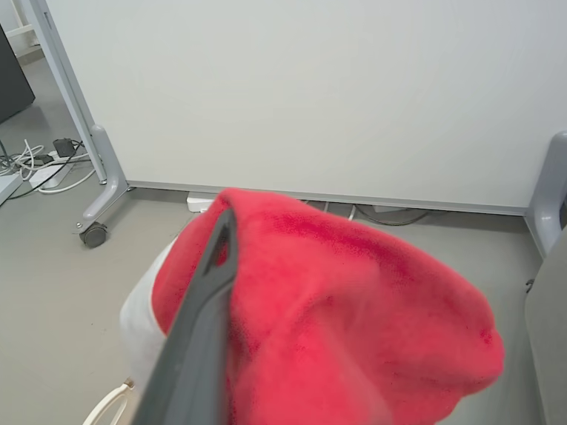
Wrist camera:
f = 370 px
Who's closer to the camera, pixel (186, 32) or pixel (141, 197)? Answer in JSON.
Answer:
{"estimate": "pixel (186, 32)"}
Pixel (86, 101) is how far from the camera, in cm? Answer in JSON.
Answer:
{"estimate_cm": 81.6}
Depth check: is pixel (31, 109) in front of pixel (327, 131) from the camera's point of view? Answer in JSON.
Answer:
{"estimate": false}
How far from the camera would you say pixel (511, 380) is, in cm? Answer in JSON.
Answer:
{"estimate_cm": 55.8}
